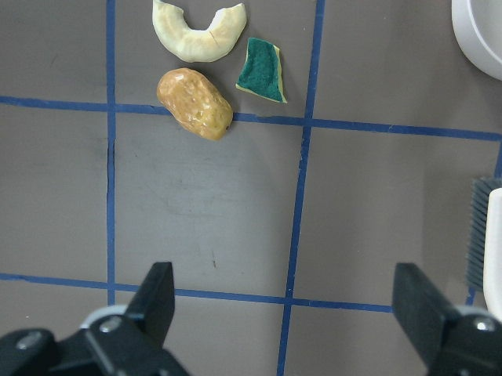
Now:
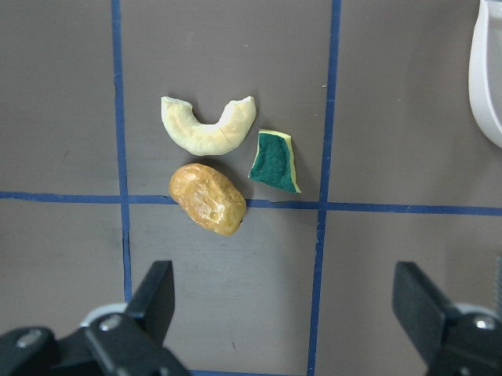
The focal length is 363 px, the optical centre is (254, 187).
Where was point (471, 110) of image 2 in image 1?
[453, 30]
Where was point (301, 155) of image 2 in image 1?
[289, 69]
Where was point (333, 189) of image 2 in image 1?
[319, 106]
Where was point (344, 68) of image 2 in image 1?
out of view
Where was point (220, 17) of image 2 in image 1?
out of view
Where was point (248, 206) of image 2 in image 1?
[234, 119]
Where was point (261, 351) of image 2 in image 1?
[241, 268]
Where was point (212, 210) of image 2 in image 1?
[199, 109]
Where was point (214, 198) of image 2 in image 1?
[201, 98]
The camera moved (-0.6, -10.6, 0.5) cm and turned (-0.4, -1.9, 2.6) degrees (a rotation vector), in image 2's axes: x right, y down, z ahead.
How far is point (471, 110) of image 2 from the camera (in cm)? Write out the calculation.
In image 1: (453, 30)
Lens distortion: small
Corrected for the turn = (453, 30) rotated by (0.4, 1.9, -2.6) degrees = (462, 15)
Parallax in y = 15 - 110 = -95 px
Pixels from centre = 15 - 187 = -172 px
Depth = (focal length * move down - pixels from centre * move ahead) / parallax = (363 * (-10.6) - (-172) * 0.5) / (-95) = (-3847.8 - (-86)) / (-95) = -3761.8 / (-95) = 39.6 cm
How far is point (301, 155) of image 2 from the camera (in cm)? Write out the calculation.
In image 1: (289, 69)
Lens distortion: small
Corrected for the turn = (289, 69) rotated by (0.4, 1.9, -2.6) degrees = (296, 64)
Parallax in y = 64 - 155 = -91 px
Pixels from centre = 64 - 187 = -123 px
Depth = (focal length * move down - pixels from centre * move ahead) / parallax = (363 * (-10.6) - (-123) * 0.5) / (-91) = (-3847.8 - (-61.5)) / (-91) = -3786.3 / (-91) = 41.6 cm
